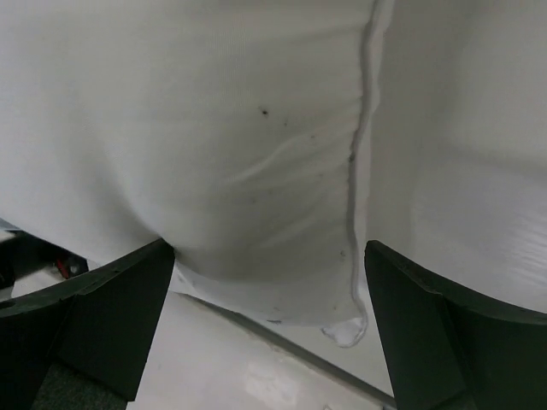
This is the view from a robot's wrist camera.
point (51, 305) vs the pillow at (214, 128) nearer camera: point (51, 305)
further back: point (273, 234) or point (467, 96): point (467, 96)
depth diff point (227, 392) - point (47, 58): 266 millimeters
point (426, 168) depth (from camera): 201 millimeters
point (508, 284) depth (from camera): 201 millimeters
